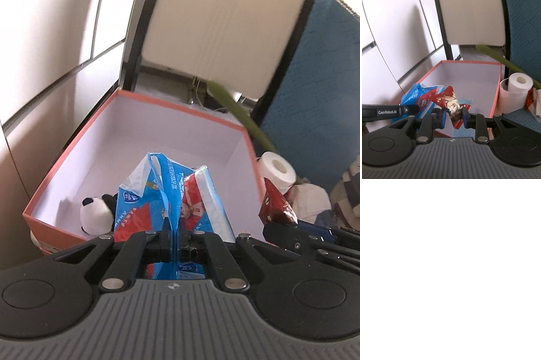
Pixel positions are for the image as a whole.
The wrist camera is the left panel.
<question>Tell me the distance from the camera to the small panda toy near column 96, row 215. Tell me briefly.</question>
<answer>27.7cm, roughly.</answer>
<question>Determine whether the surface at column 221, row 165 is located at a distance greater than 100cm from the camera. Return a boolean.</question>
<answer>false</answer>
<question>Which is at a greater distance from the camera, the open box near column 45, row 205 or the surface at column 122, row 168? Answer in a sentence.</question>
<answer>The surface at column 122, row 168 is the more distant one.</answer>
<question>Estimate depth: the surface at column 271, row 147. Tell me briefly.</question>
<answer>About 45.5cm.</answer>
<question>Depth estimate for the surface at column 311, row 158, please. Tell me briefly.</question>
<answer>Its depth is about 49.6cm.</answer>
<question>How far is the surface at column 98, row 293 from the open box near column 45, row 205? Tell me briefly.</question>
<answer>I'd say 21.7cm.</answer>
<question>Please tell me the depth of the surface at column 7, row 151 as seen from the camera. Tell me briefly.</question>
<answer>Close to 27.2cm.</answer>
